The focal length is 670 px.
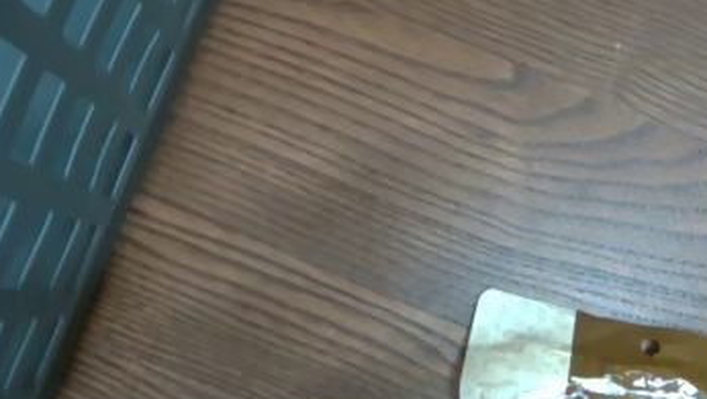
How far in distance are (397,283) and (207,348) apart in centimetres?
8.8

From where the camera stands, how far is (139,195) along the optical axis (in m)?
0.313

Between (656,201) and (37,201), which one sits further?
(656,201)

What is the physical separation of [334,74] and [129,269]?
12.6cm

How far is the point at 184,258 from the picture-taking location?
0.306m

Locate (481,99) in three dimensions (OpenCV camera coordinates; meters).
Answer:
(0.060, -0.046, 0.306)

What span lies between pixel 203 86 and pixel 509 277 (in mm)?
165

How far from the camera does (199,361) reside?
0.298 meters

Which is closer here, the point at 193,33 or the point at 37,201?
the point at 37,201

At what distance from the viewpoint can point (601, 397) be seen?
260 mm

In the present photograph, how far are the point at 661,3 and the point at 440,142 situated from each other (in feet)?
0.416

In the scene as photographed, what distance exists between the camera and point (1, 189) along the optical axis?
200 mm

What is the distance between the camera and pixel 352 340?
0.960 ft

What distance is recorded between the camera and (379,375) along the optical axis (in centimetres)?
28.9

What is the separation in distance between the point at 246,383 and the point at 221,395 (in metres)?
0.012

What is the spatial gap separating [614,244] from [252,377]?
172 millimetres

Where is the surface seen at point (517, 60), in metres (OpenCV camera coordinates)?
(0.077, -0.065, 0.307)

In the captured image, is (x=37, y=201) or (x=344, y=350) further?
(x=344, y=350)

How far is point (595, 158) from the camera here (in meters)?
0.296

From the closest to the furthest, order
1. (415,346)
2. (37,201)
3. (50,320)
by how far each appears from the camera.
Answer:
(37,201) < (50,320) < (415,346)

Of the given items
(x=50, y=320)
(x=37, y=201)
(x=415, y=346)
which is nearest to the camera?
(x=37, y=201)

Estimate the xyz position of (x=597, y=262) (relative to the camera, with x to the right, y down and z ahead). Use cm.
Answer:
(11.0, 2.8, 28.8)

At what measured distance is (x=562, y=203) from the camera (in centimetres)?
29.4
